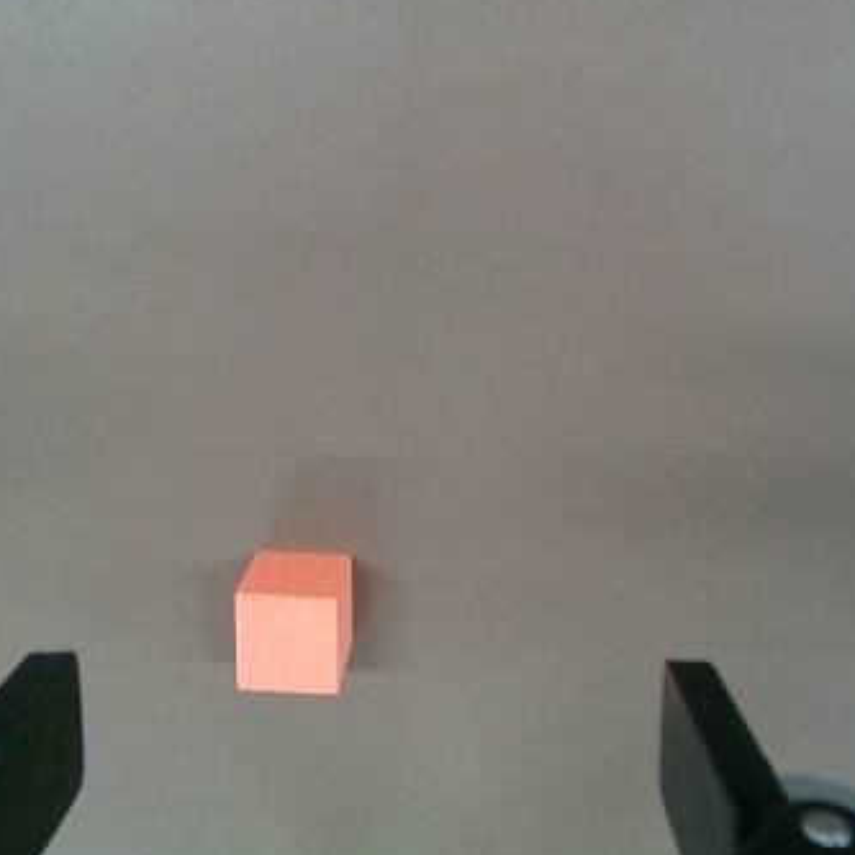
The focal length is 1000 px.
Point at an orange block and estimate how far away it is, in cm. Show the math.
Pixel: (293, 602)
Edge pixels: (293, 553), (293, 691)
Size in pixels = 691 − 553 = 138 px
Physical size ≈ 8.2 cm
Distance from the camera = focal length × physical size ÷ size in pixels = 1000 × 8.2 ÷ 138 = 59.4 cm
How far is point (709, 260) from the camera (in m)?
0.578
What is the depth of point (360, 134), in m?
0.570
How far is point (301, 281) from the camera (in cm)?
59.0
